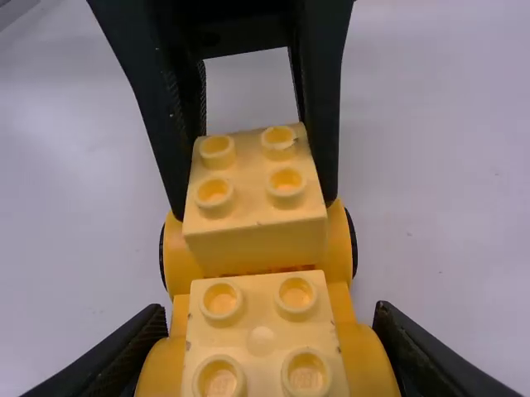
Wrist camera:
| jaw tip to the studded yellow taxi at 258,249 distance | 1 in |
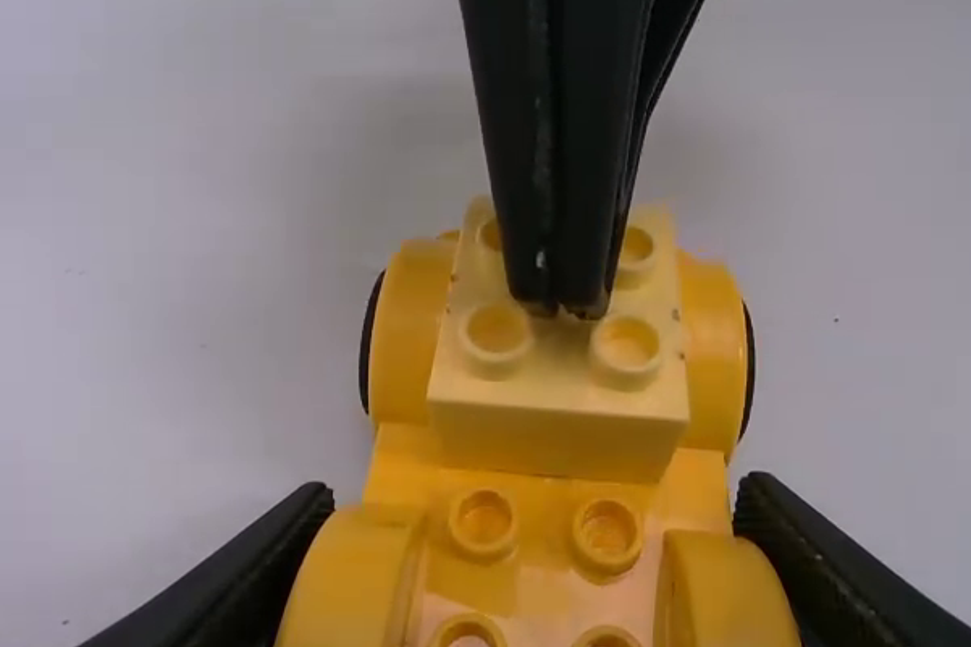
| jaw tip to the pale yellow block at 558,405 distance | 1 in |
